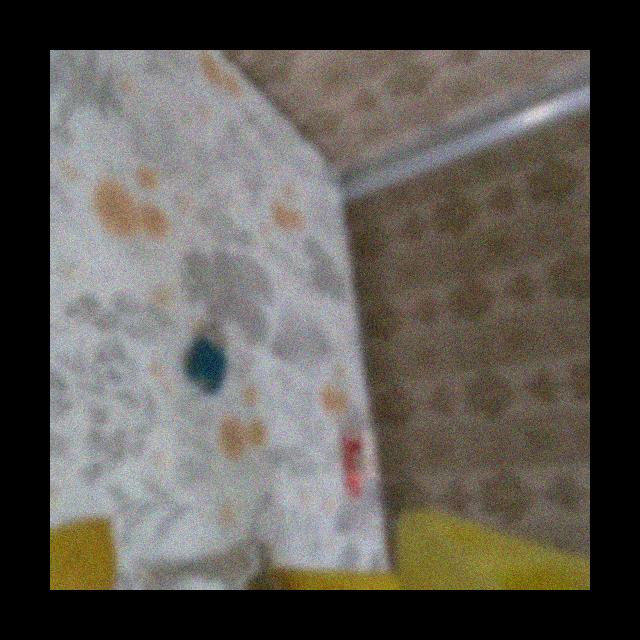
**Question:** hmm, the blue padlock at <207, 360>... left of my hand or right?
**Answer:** Going by the photo, left.

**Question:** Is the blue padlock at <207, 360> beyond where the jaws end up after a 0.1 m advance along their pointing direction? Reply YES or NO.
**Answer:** YES.

